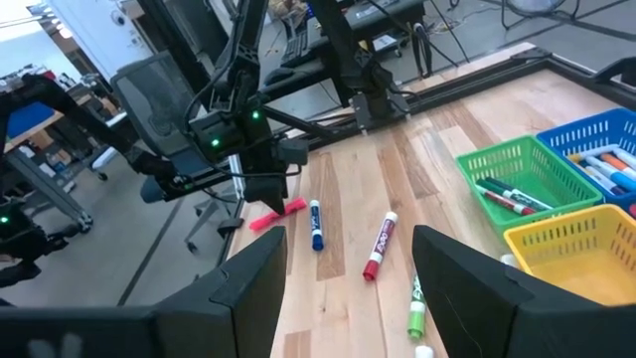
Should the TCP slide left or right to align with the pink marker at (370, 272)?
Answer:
right
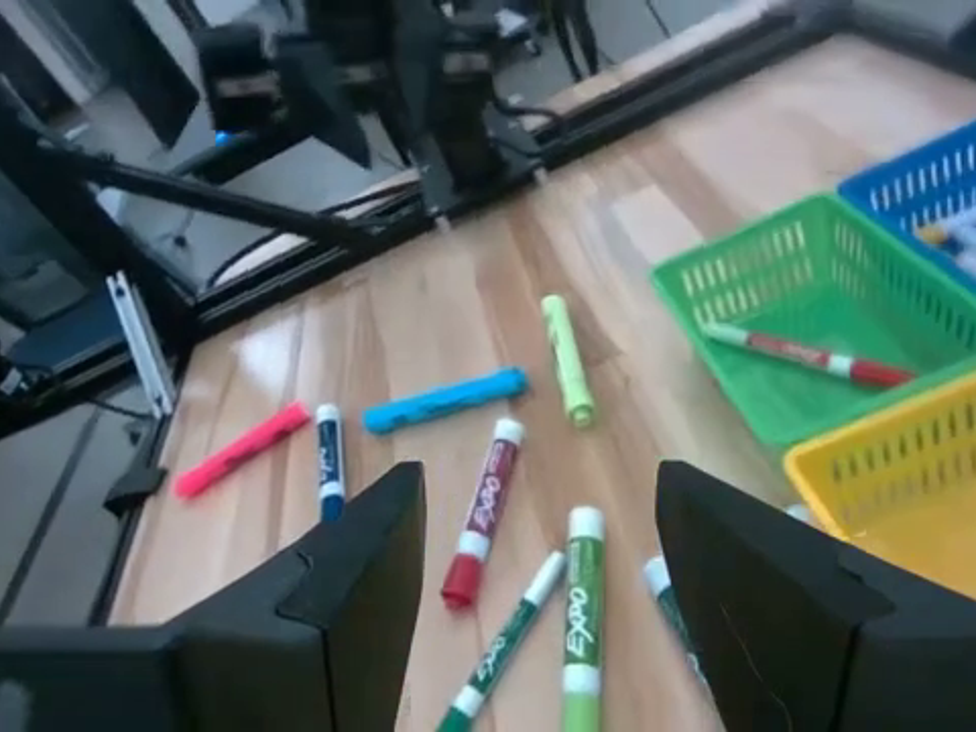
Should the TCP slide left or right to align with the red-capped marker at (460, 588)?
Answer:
left
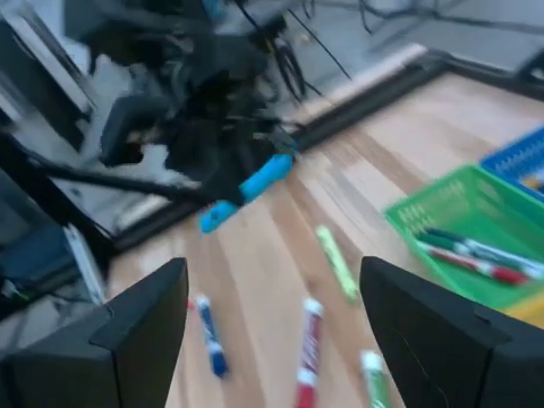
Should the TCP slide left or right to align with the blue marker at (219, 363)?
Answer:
left
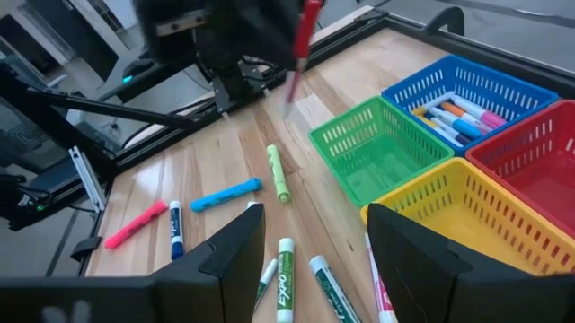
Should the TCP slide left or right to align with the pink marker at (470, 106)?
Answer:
right
